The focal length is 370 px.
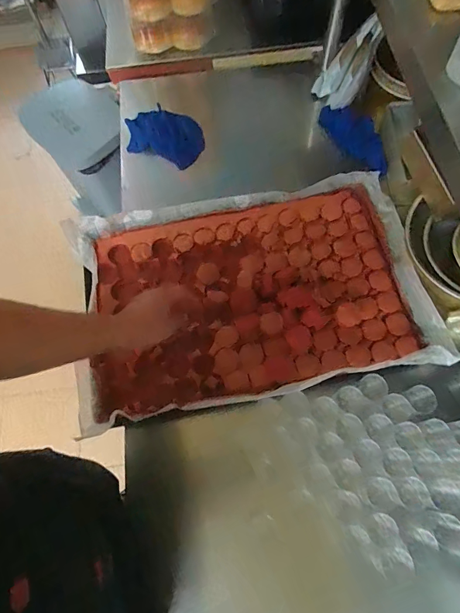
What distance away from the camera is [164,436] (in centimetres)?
63.9

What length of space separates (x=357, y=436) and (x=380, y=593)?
0.743ft

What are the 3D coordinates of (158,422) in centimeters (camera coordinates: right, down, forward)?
(-12.4, 20.0, 64.9)

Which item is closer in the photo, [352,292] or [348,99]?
[352,292]

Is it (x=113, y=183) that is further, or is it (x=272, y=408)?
(x=113, y=183)

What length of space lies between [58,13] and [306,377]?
2.48 m

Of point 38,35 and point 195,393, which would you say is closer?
point 195,393

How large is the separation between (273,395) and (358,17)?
0.83 metres

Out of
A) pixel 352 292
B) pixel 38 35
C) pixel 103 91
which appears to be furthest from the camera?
pixel 38 35

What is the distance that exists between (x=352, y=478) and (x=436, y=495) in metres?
0.13

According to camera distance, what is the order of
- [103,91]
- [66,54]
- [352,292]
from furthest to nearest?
[66,54], [103,91], [352,292]

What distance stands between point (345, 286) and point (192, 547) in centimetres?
51.2

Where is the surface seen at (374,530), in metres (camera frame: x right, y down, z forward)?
(0.222, 0.345, 0.575)

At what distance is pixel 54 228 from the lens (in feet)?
6.54

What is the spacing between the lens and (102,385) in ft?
2.15

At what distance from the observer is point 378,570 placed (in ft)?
1.86

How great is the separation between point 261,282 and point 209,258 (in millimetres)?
113

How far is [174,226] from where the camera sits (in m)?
0.76

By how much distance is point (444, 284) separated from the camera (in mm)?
663

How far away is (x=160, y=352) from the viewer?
2.208ft

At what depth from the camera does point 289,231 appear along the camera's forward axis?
742mm

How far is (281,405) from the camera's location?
0.62 metres

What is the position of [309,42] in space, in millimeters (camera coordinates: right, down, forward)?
(203, -669, 951)
